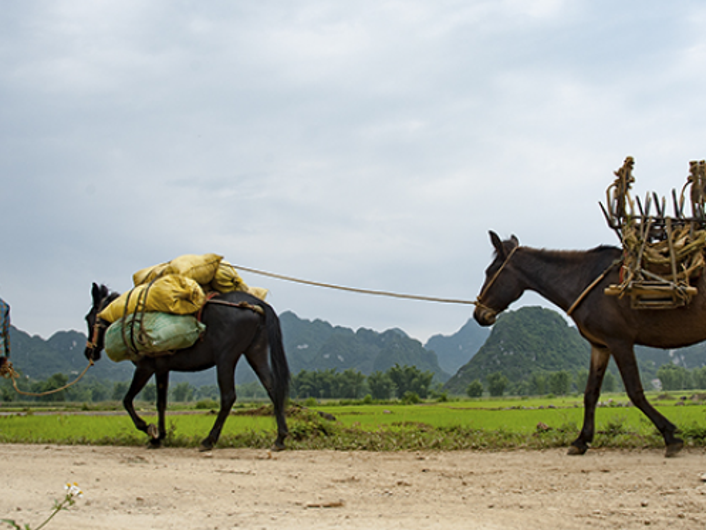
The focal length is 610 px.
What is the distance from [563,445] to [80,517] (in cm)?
537

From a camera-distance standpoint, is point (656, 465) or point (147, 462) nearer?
point (656, 465)

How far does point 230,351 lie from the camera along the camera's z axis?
26.6 feet

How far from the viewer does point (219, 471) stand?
20.2ft

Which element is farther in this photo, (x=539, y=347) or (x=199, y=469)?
(x=539, y=347)

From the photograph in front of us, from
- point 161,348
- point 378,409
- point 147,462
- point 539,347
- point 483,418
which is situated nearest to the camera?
point 147,462

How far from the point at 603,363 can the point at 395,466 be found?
9.44 ft

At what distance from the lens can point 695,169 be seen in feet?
22.0

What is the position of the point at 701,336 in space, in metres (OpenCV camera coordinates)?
(3.73, 0.77, 6.32)

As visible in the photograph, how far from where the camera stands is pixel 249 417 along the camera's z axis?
1479cm

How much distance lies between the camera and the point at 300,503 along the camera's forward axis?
467 cm

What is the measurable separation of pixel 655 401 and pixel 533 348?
32.9 metres

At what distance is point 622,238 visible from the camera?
266 inches

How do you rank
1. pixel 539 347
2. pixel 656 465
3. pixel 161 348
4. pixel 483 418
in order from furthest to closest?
pixel 539 347, pixel 483 418, pixel 161 348, pixel 656 465

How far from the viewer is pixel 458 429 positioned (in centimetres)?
882

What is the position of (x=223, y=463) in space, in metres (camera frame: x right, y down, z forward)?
(-1.36, 2.12, 6.68)

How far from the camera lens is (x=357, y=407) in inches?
886

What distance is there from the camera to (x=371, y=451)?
302 inches

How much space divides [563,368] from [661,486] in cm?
4875

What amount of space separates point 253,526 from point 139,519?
81 cm

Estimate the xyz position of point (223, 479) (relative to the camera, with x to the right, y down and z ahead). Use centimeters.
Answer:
(-116, 194, 567)

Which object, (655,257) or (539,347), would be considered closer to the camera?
(655,257)

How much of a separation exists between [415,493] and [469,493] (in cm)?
43
